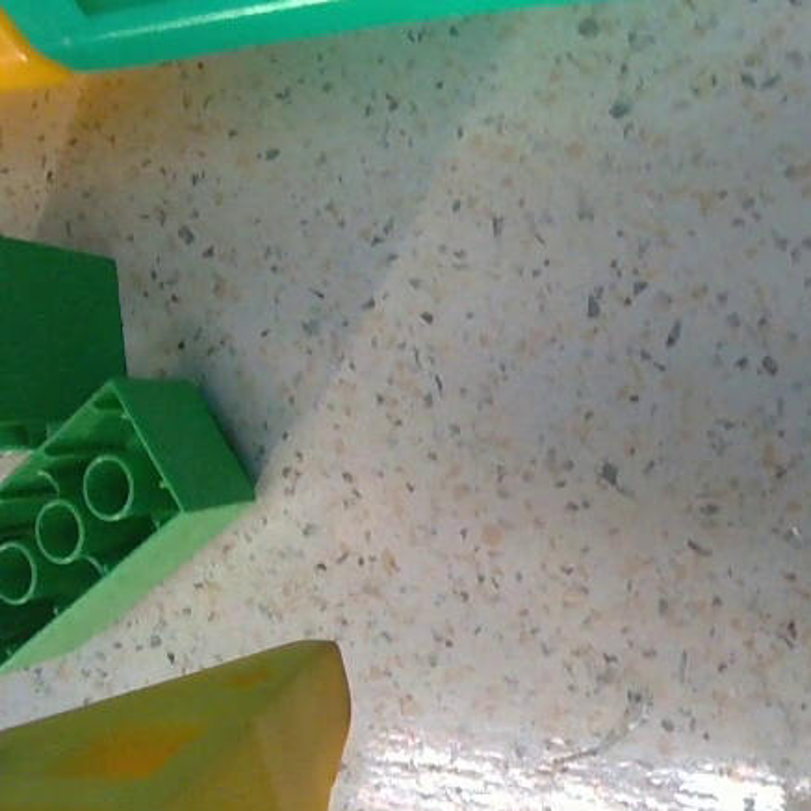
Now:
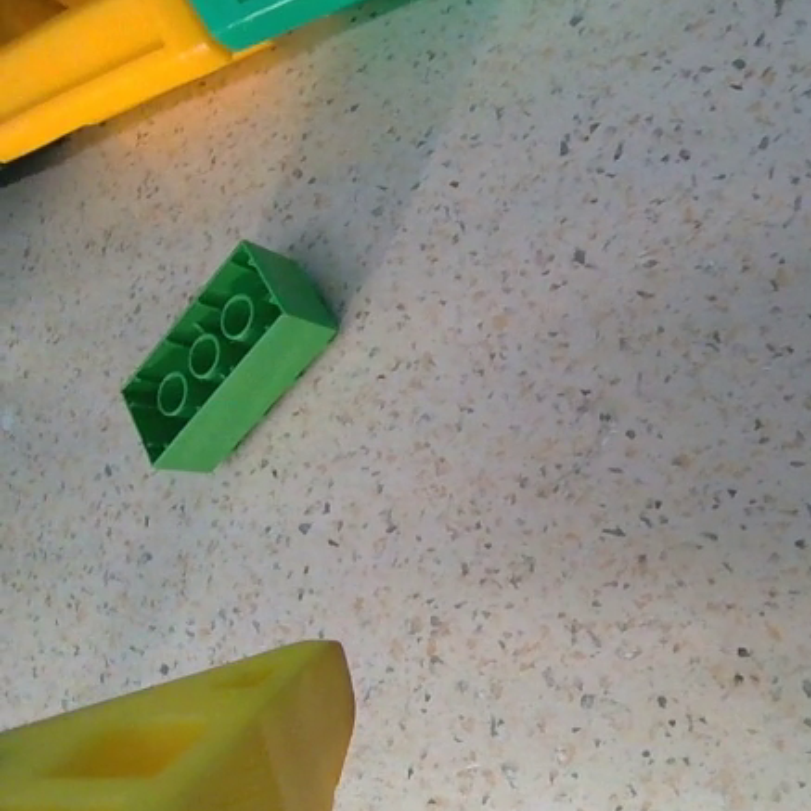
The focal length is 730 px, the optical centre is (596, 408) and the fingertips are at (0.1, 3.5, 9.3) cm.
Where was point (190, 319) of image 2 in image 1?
[33, 468]
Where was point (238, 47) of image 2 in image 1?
[81, 68]
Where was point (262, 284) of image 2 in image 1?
[143, 450]
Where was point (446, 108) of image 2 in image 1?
[416, 195]
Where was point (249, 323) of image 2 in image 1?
[129, 503]
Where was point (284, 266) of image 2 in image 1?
[172, 398]
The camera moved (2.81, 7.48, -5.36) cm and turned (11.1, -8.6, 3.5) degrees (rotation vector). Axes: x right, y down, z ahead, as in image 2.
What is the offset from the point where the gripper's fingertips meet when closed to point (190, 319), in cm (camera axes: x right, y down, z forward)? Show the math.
In image 1: (33, 468)
Lens distortion: small
Without the rotation = (33, 468) rotated by (-11.1, 8.6, -3.5) degrees = (182, 631)
Parallax in y = 631 - 319 = 312 px
Pixels from centre = 631 - 408 = 223 px
Depth = (focal length × move down - pixels from centre × move ahead) / parallax = (730 × 7.48 - 223 × (-5.36)) / 312 = (5460.4 - (-1195.28)) / 312 = 6655.68 / 312 = 21.3 cm
Right of the camera ≈ -12.0 cm
Down from the camera ≈ -2.6 cm
Offset = (right, down, depth) - fingertips = (-12.0, -2.6, 21.3) - (0.1, 3.5, 9.3) = (-12.1, -6.1, 12.0) cm
Between the fingers? no
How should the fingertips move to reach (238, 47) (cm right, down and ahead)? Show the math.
In image 1: (81, 68)
Lens distortion: small
Without the rotation = (81, 68) rotated by (-11.1, 8.6, -3.5) degrees = (242, 272)
Parallax in y = 272 - 47 = 225 px
Pixels from centre = 272 - 408 = -136 px
Depth = (focal length × move down - pixels from centre × move ahead) / parallax = (730 × 7.48 - (-136) × (-5.36)) / 225 = (5460.4 - 728.96) / 225 = 4731.44 / 225 = 21.0 cm
Right of the camera ≈ -10.5 cm
Down from the camera ≈ -10.5 cm
Offset = (right, down, depth) - fingertips = (-10.5, -10.5, 21.0) - (0.1, 3.5, 9.3) = (-10.6, -14.0, 11.7) cm
Between the fingers? no
